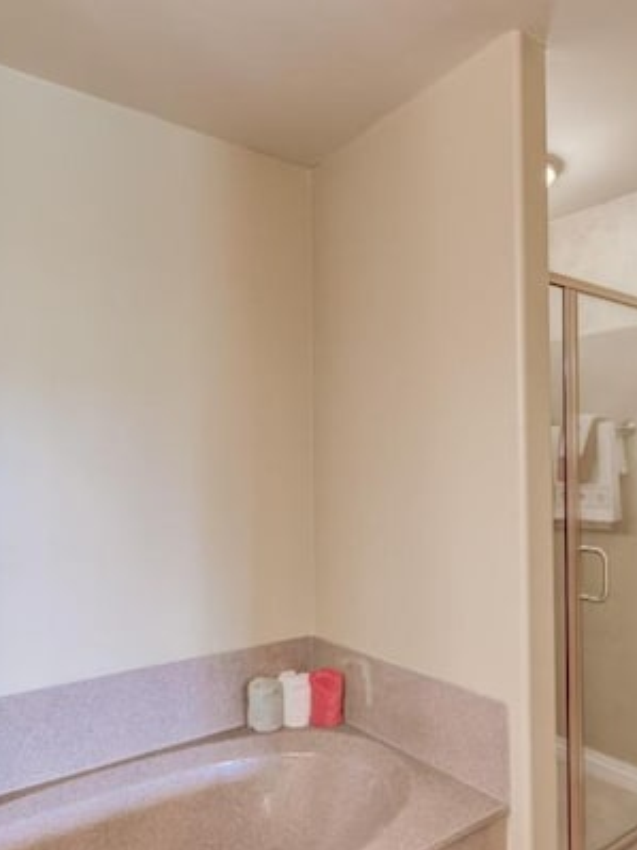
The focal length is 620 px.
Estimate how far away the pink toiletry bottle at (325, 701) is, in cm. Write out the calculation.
Edges: (327, 667), (327, 728)
Physical size ≈ 19.6 cm
Size in the image = 728 − 667 = 61 px
Distance = focal length × physical size ÷ size in the image = 620 × 19.6 ÷ 61 = 199.2 cm
